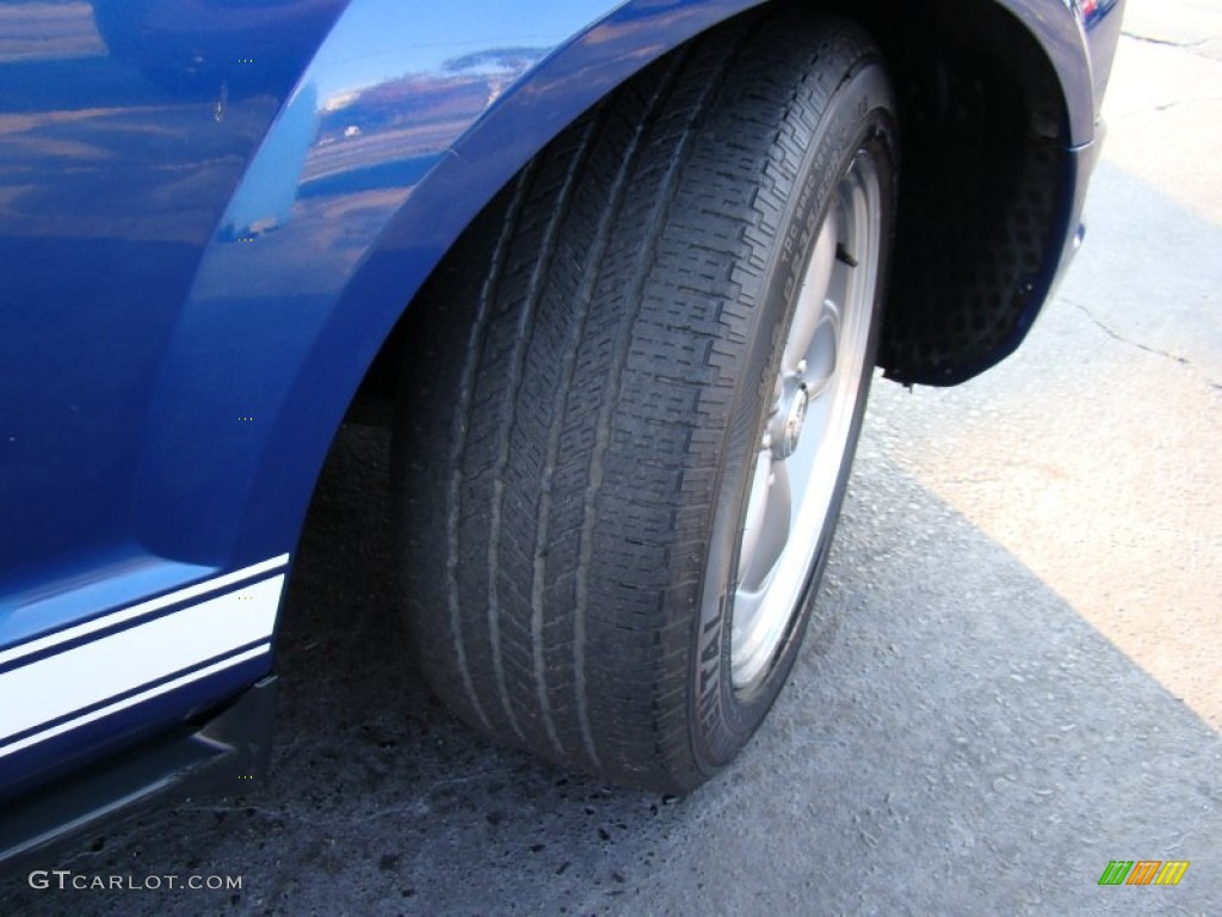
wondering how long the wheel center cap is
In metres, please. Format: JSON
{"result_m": 0.07}
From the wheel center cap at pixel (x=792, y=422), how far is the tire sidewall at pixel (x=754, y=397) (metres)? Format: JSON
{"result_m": 0.35}
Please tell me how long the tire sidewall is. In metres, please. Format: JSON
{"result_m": 0.56}
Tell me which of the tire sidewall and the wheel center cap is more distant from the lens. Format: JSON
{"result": "wheel center cap"}
